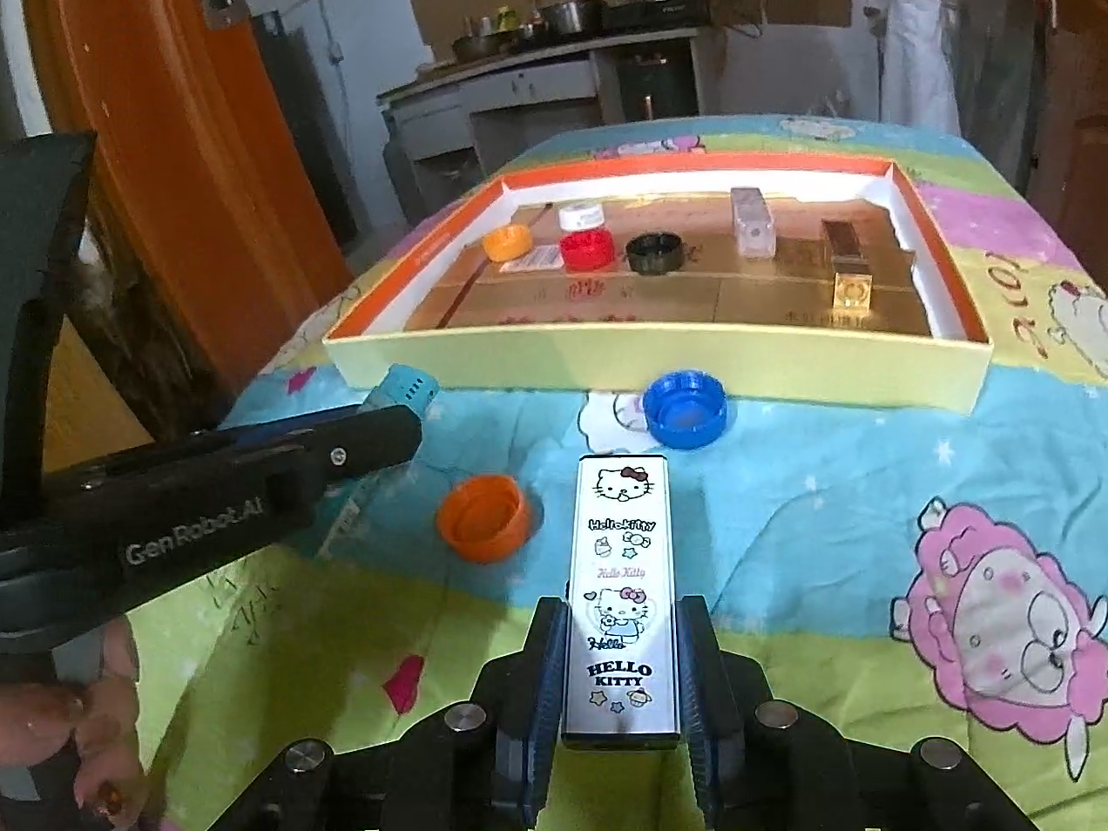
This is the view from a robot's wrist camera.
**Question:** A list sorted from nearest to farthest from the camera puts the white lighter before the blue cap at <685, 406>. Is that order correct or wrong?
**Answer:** Correct

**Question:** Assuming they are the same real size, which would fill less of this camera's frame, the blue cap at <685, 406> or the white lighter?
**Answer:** The blue cap

